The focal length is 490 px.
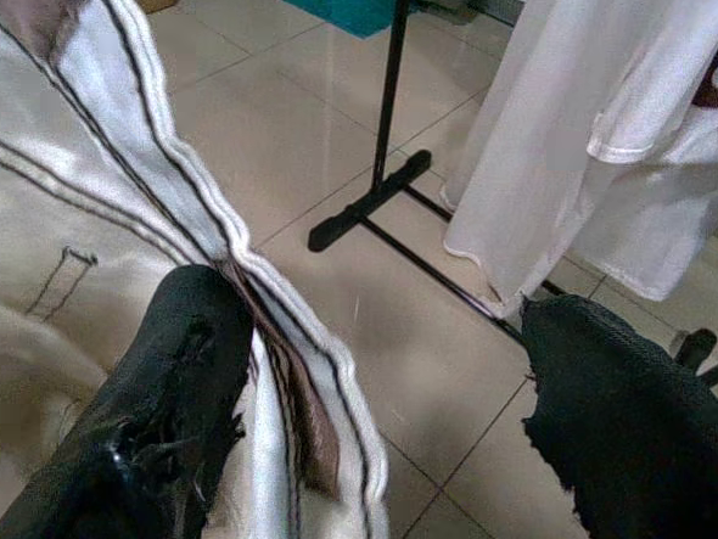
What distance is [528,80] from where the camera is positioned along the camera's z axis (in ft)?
2.149

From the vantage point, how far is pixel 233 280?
0.081m

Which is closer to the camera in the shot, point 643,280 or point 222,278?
point 222,278

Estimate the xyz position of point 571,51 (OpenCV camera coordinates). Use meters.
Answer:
(0.259, -0.267, 0.592)

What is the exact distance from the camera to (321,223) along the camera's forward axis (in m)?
0.990

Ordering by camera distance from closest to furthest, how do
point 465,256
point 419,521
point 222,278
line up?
point 222,278
point 419,521
point 465,256

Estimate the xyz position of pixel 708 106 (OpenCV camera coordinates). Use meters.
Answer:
(0.328, -0.153, 0.456)

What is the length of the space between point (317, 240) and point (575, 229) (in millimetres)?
493

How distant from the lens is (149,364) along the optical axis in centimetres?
6.4

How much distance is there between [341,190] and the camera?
1.067m

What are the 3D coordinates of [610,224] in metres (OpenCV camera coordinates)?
(0.322, -0.058, 0.626)

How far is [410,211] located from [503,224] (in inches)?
10.60

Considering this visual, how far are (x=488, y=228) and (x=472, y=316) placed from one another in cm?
17.3

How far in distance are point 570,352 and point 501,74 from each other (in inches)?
30.18

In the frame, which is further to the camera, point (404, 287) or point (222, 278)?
point (404, 287)

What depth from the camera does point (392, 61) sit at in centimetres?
79.2

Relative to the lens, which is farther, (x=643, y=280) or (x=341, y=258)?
(x=341, y=258)

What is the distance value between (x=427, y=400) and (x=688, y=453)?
79.2 centimetres

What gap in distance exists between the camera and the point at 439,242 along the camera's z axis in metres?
1.018

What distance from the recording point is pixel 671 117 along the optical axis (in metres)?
0.458

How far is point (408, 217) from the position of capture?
41.20 inches

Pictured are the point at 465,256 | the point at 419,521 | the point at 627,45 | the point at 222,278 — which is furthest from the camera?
the point at 465,256

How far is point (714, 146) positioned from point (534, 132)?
0.265m
